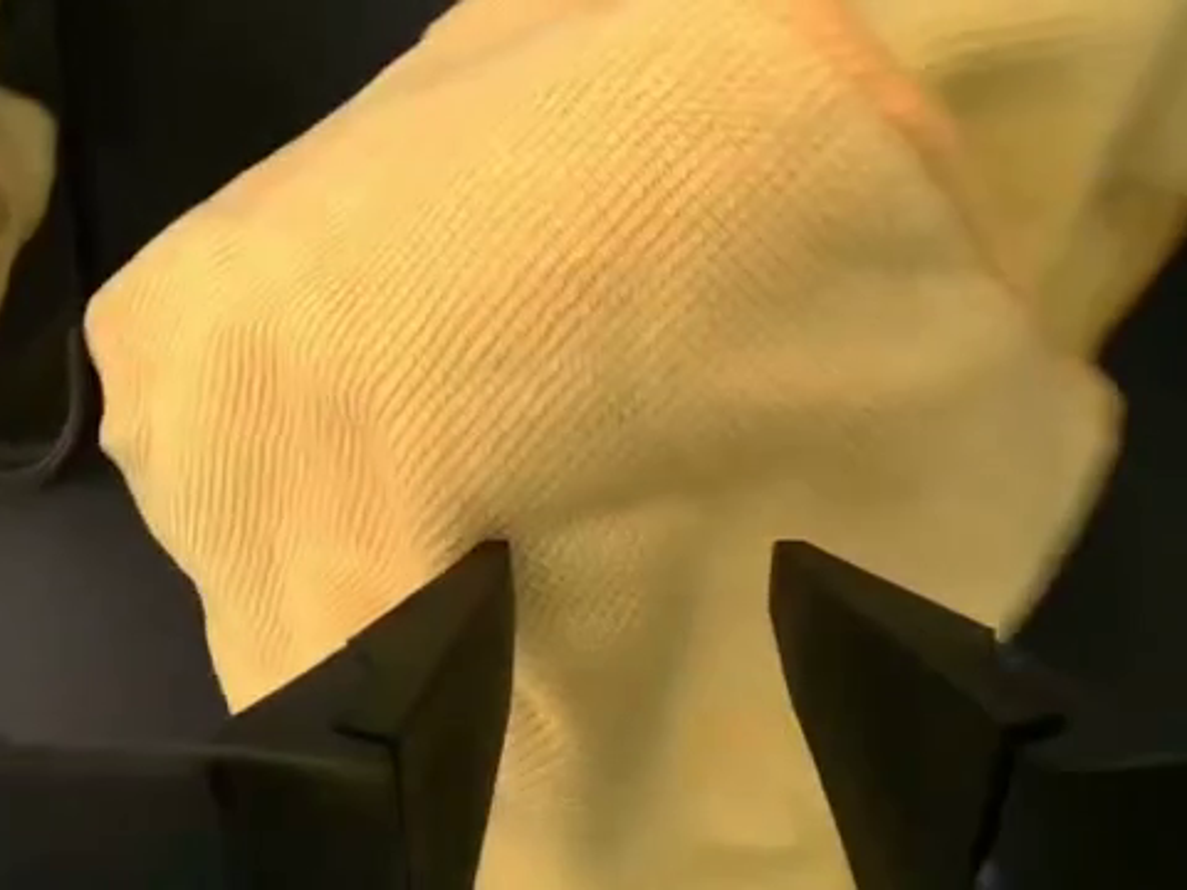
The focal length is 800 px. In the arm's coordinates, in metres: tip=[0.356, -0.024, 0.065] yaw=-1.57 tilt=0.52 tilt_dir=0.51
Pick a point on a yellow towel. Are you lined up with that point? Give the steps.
Yellow towel: at (644, 310)
Going straight down, the gripper lands at: (647, 592)
Gap right in the image ≈ 0.003 m
Gap up in the image ≈ 0.036 m
Image right, in the arm's axes = (cos(yaw), sin(yaw)) = (cos(-1.57), sin(-1.57)) = (0.001, -1.000)
Image up, in the arm's axes = (-sin(yaw), cos(yaw)) = (1.000, 0.001)
Move = gap right × image right + gap up × image up = 0.003 × (0.001, -1.000) + 0.036 × (1.000, 0.001) = (0.036, -0.003) m
Target = tip + move = (0.356, -0.024) + (0.036, -0.003) = (0.392, -0.027) m
Distance to move = √(0.036² + (-0.003)²) = 0.036 m
Lined up (within 0.02 m)? 0.036 ≥ 0.02, so no
